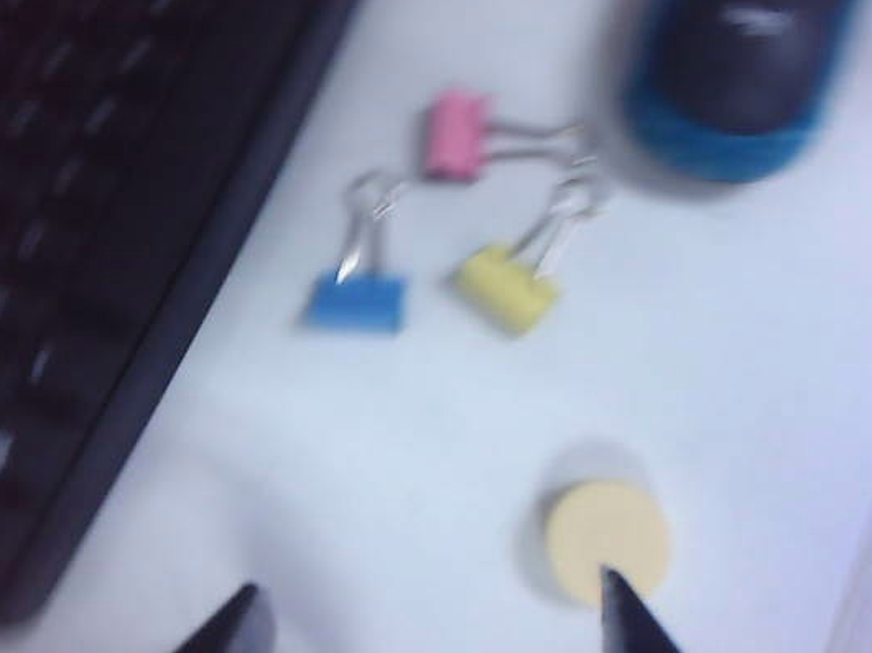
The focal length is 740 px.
Operator: Tell me whether the blue-black mouse is left or right of the end effector.
Robot: right
Operator: In the wrist-mounted camera's picture, how far above or below the tool's aim does the blue-black mouse appear (metres)?
Robot: up: 0.048 m
Operator: The blue clip located at (354, 298), relative to the gripper: left side or right side?
Robot: left
Operator: Looking at this photo, what's the depth of the pink clip located at (453, 153) (metres)?
Robot: 0.223 m
Operator: How far in front of the end effector tip, along its axis, is the blue-black mouse (metres)?
Robot: 0.138 m
